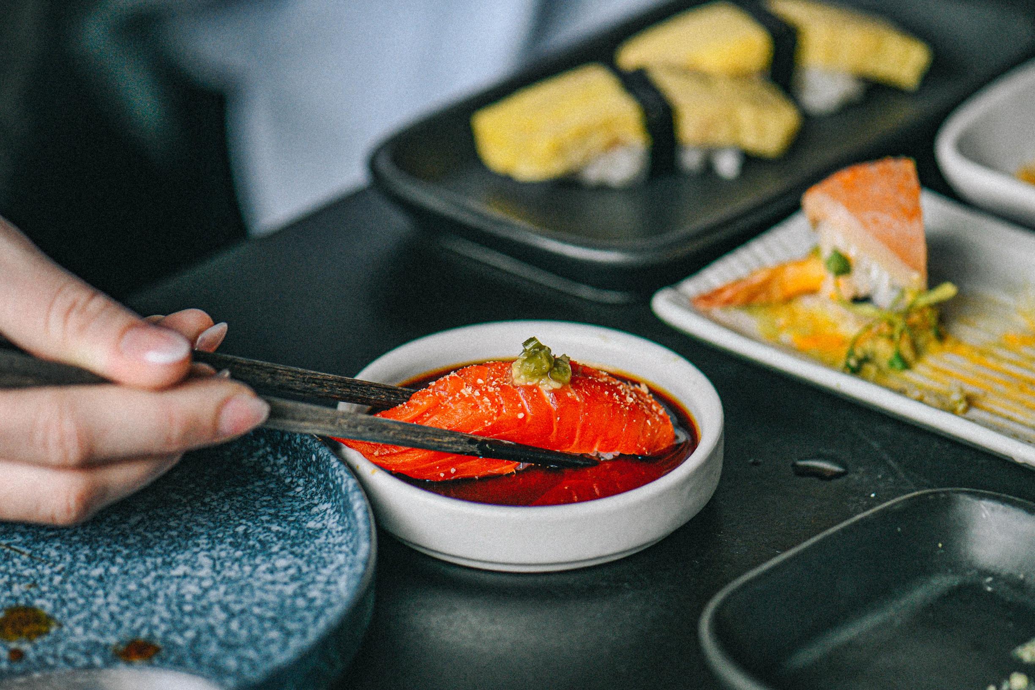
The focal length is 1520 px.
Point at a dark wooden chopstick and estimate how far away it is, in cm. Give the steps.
Pixel: (411, 435)
Edges: (271, 413), (597, 462)
Apparent span = √((597 - 271)² + (462 - 413)²) = 330 px
Actual span ≈ 7.8 cm
Depth = focal length · actual span / apparent span = 1520 · 7.8 / 330 = 35.9 cm
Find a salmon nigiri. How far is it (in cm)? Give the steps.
Pixel: (527, 416)
Edges: (340, 441), (657, 404)
Apparent span = √((657 - 340)² + (441 - 404)²) = 319 px
Actual span ≈ 8.0 cm
Depth = focal length · actual span / apparent span = 1520 · 8.0 / 319 = 38.1 cm
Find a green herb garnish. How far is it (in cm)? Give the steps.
Pixel: (894, 325)
Edges: (845, 359), (954, 285)
Apparent span = √((954 - 845)² + (359 - 285)²) = 132 px
Actual span ≈ 4.0 cm
Depth = focal length · actual span / apparent span = 1520 · 4.0 / 132 = 46.1 cm
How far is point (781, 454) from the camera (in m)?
0.42
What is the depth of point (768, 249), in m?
0.52
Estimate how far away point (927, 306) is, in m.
0.47
